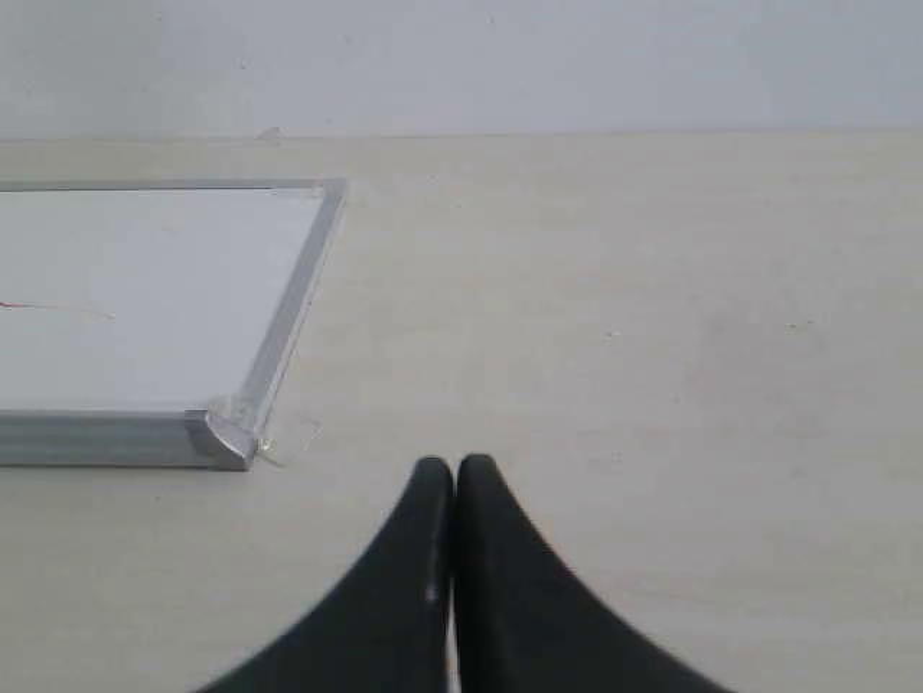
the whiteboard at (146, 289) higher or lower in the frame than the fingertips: higher
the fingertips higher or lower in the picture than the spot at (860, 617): higher
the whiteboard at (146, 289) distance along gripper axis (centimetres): 35.6
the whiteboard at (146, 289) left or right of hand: left
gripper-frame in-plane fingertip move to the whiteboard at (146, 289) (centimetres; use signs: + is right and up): (-20.5, -7.7)
